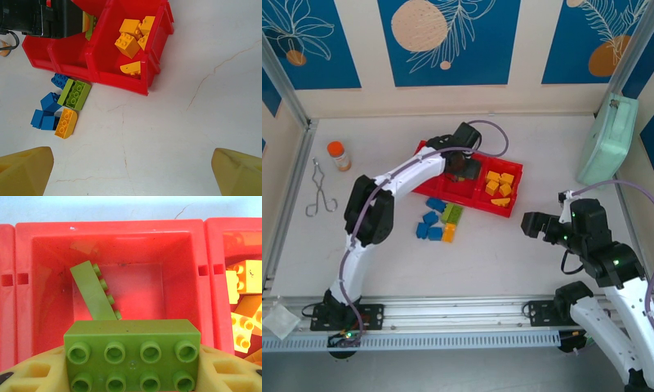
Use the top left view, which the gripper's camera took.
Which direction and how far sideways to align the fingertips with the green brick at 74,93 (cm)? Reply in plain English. Compared with the fingertips, the green brick at 74,93 sits off to the side by 13.0 centimeters left.
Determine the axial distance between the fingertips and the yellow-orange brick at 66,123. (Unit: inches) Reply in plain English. The remaining forward travel before the fingers are even with the yellow-orange brick at 66,123 is 8.6 inches.
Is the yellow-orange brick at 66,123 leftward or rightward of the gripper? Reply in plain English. The yellow-orange brick at 66,123 is positioned to the gripper's left.
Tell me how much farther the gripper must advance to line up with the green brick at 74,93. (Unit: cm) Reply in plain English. Only counting the approach direction, the green brick at 74,93 is forward of the fingertip plane by 25.9 centimeters.
